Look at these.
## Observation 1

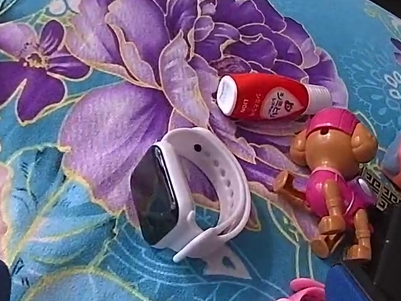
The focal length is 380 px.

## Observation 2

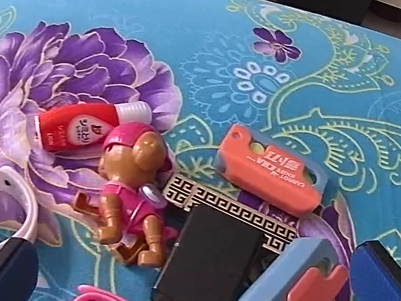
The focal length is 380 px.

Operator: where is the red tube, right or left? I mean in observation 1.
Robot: right
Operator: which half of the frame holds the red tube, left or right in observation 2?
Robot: left
